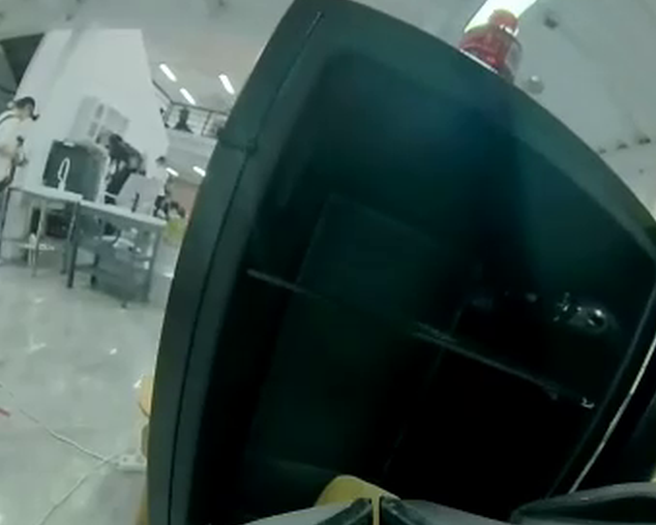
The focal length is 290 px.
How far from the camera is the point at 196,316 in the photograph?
166 millimetres

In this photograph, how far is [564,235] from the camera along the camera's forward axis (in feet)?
0.743

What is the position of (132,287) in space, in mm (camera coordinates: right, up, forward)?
(-1842, -143, 2577)

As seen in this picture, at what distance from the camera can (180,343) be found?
167 millimetres

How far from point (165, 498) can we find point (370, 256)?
0.374 meters

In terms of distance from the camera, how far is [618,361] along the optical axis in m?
0.180

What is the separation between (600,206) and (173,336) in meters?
0.315

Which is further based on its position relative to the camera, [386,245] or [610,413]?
[386,245]

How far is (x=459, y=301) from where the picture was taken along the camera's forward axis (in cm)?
42.8

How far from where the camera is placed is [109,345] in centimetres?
163.3

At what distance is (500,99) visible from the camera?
167 millimetres

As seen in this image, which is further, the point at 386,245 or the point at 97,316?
the point at 97,316

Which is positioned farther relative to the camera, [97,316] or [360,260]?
[97,316]

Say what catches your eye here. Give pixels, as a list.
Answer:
- black fridge (395, 305)
- red can (494, 39)

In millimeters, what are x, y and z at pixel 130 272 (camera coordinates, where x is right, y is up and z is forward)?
(-1840, 1, 2571)

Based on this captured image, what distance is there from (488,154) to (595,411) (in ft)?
0.801

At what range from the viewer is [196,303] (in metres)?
0.167

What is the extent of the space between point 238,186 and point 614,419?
1.186 ft
